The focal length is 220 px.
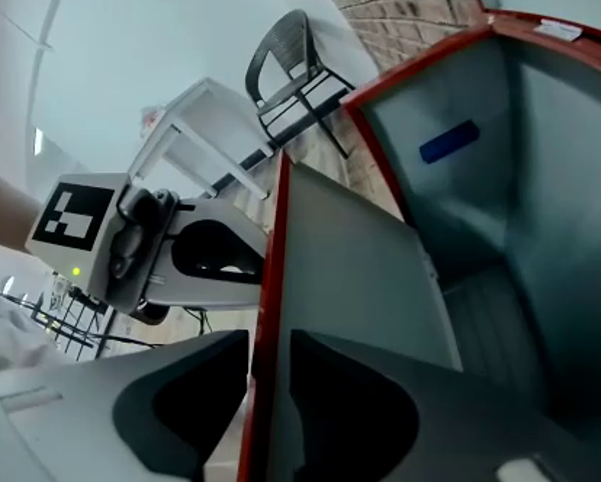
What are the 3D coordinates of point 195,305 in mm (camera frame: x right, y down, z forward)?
(-68, 43, 131)

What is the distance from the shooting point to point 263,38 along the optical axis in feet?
3.086

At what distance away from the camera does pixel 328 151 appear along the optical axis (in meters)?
1.155

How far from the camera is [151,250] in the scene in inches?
5.34

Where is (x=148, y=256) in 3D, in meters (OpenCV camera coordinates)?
(-0.107, 0.012, 0.133)

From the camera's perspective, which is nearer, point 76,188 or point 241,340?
point 241,340

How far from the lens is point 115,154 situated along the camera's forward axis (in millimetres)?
1553

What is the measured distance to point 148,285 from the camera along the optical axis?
0.422 feet

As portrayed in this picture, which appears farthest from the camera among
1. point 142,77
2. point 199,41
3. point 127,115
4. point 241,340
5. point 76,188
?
point 127,115

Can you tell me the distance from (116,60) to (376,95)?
6.201ft

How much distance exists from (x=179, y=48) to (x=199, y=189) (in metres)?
1.197

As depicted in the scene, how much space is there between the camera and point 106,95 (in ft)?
3.605

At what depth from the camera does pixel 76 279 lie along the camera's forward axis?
96mm

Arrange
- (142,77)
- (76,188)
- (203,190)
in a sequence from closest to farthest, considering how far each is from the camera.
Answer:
(76,188) → (142,77) → (203,190)

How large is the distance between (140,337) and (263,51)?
2.214 meters

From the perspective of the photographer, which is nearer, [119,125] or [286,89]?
[286,89]

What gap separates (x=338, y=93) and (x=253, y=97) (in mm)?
586

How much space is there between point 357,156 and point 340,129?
0.332 m

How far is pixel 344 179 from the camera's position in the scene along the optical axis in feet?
3.149

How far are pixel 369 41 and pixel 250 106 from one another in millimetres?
877

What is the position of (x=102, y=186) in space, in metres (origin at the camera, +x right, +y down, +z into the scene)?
(-0.146, -0.039, 0.121)

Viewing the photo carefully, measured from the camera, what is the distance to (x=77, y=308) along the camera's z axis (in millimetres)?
1895

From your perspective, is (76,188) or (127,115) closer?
(76,188)
